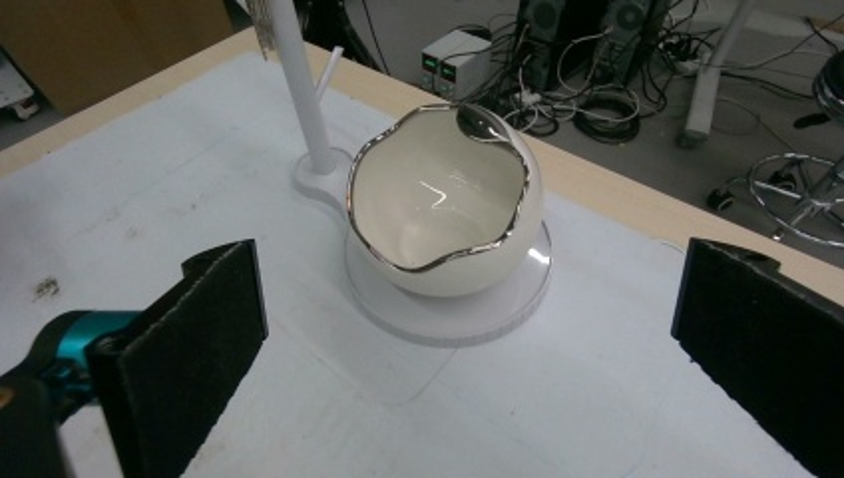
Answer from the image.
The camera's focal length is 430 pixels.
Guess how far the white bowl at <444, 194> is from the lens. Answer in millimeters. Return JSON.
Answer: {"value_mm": 347}
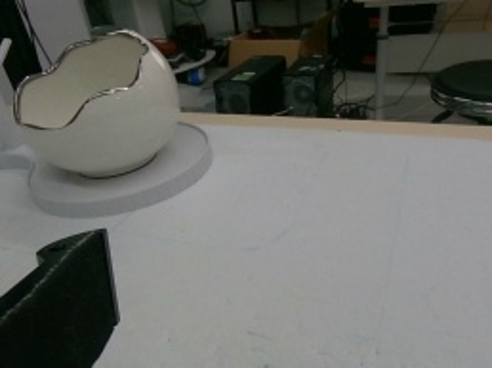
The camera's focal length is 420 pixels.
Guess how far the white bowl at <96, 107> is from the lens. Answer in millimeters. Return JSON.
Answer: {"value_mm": 297}
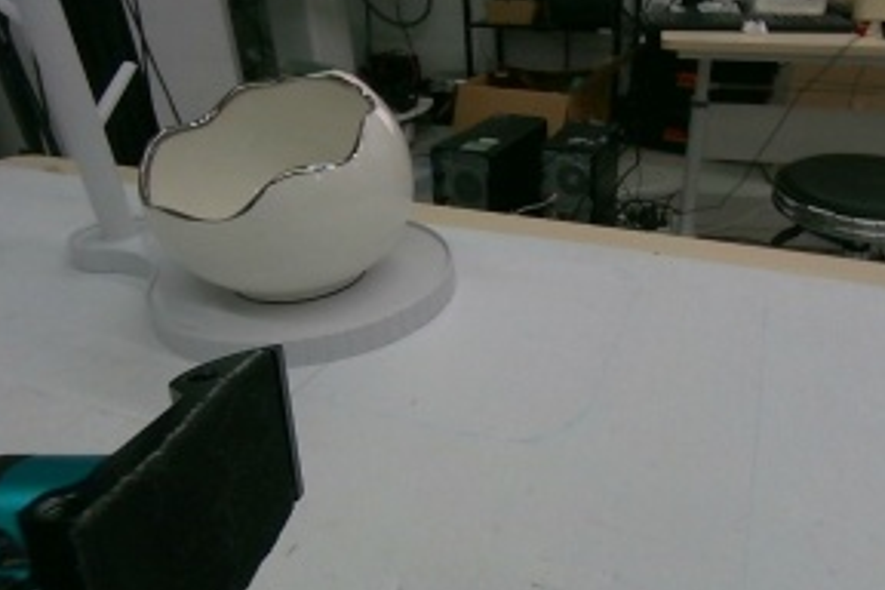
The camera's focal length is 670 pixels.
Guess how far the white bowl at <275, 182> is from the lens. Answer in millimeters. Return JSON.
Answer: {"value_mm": 290}
